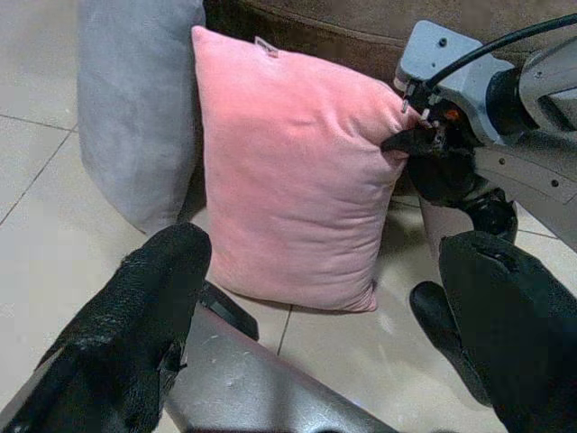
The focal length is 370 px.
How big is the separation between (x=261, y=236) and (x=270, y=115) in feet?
0.51

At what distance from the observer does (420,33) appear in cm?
29.2

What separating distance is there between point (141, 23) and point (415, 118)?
0.32m

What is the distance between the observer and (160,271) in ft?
0.23

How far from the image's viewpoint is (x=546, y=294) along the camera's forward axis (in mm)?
68

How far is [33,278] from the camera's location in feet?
2.08

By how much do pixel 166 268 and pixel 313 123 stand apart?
0.32m

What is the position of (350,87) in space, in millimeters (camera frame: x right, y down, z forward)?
(54, -129, 358)

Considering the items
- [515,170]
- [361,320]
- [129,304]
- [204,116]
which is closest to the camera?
[129,304]

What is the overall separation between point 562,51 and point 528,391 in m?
0.24

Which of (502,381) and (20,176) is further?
(20,176)

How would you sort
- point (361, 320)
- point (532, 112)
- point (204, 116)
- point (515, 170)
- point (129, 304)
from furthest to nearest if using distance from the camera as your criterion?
point (361, 320)
point (204, 116)
point (515, 170)
point (532, 112)
point (129, 304)

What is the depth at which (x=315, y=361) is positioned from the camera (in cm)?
58.2

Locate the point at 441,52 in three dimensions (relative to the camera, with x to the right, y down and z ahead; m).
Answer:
(0.115, -0.131, 0.288)

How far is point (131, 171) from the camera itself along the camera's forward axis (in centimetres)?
54.6

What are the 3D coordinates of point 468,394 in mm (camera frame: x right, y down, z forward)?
(269, 274, 568)

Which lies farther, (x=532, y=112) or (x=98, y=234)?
(x=98, y=234)

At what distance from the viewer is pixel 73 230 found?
0.67 meters

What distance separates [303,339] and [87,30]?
539mm

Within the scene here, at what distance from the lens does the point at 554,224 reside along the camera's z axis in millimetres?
303

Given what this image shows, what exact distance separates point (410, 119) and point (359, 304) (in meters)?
0.34

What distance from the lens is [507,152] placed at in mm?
315

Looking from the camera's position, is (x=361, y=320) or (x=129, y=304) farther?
(x=361, y=320)
